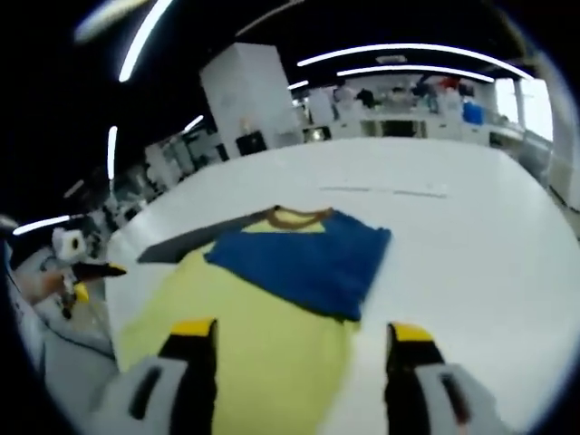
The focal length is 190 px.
larger camera distance pixel column 221, row 117 or pixel column 205, row 250	pixel column 221, row 117
farther from camera (pixel column 350, row 190 vs pixel column 336, row 264)	pixel column 350, row 190
distance between pixel column 336, row 264 and pixel column 205, row 250	26.5cm
